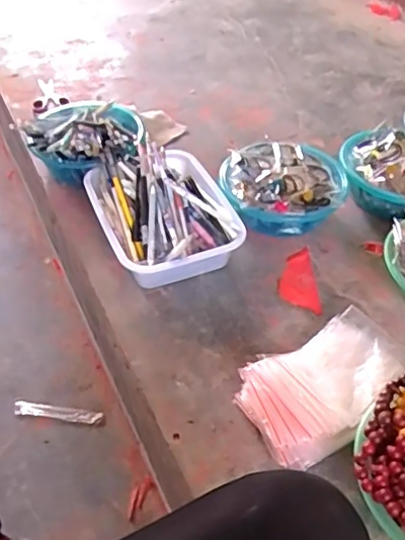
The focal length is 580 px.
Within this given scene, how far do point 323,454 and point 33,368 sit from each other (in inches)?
22.29

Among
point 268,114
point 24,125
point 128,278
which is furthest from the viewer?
point 268,114

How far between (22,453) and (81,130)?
0.575 metres

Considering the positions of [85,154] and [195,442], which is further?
[85,154]

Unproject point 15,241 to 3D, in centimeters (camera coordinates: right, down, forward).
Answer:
(-42.6, -6.6, 132.2)

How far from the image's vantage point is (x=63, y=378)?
1.041 metres

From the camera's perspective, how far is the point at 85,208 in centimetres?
109.3

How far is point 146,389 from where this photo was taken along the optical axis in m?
0.829

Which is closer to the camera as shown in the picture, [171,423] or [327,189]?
[171,423]

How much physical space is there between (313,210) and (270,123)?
0.411 metres

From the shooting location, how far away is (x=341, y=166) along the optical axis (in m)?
1.081

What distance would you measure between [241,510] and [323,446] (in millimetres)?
297

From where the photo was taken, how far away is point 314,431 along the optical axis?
0.713 metres

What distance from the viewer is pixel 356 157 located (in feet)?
3.542

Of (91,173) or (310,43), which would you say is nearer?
(91,173)

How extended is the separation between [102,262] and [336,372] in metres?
0.442

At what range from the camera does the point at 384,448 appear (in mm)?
662

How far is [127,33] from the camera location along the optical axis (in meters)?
1.597

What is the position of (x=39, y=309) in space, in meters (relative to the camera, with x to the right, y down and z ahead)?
(-0.329, 0.081, 1.172)

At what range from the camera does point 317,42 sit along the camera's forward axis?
60.22 inches

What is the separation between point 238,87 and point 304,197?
53.4 centimetres

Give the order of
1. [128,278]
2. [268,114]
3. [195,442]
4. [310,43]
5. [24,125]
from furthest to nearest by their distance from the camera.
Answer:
1. [310,43]
2. [268,114]
3. [24,125]
4. [128,278]
5. [195,442]

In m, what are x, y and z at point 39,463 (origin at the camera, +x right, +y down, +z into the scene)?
(-0.263, 0.314, 0.935)
